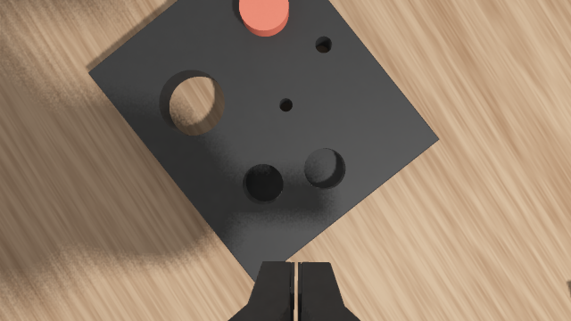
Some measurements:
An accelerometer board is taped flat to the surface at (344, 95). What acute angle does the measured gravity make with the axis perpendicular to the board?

approx. 0 deg

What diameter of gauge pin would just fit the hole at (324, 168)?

approx. 2 cm

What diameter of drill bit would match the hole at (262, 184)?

approx. 2 cm

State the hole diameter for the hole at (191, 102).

approx. 3 cm

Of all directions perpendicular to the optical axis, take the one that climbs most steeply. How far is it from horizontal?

approx. 1 deg

